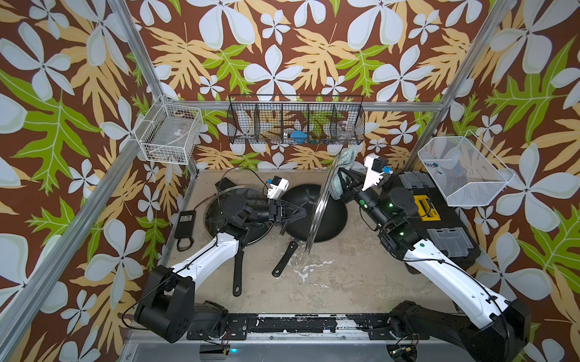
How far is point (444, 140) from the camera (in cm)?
95.9
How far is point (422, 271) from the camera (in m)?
0.50
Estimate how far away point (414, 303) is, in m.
0.66
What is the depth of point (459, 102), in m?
0.89
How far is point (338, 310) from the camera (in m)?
0.80
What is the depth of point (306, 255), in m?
0.93
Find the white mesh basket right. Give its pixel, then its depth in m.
(467, 173), 0.834 m
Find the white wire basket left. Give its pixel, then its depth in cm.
(170, 134), 87.3 cm
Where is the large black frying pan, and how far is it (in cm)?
(241, 212), 58.0 cm
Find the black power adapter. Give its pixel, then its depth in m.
(185, 225), 1.000 m
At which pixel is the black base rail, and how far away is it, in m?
(377, 327), 0.757 m
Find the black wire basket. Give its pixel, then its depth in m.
(284, 120), 0.993 m
